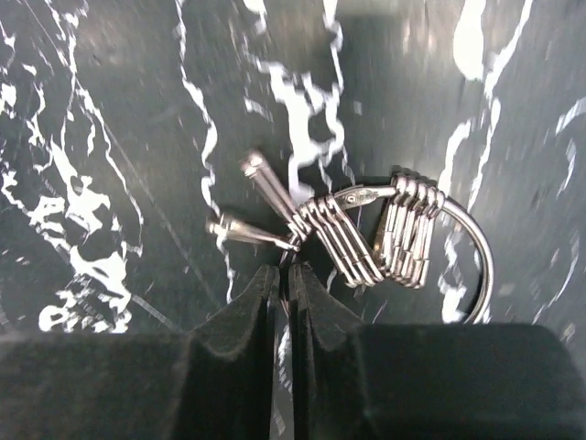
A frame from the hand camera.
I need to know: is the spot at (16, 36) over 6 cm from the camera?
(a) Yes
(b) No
a
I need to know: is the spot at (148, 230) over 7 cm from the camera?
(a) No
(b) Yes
b
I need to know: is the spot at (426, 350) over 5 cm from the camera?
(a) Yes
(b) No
b
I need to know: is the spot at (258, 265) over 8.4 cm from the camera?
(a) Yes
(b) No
a
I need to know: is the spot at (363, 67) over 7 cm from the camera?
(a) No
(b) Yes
b
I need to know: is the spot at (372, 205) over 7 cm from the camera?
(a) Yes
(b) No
a
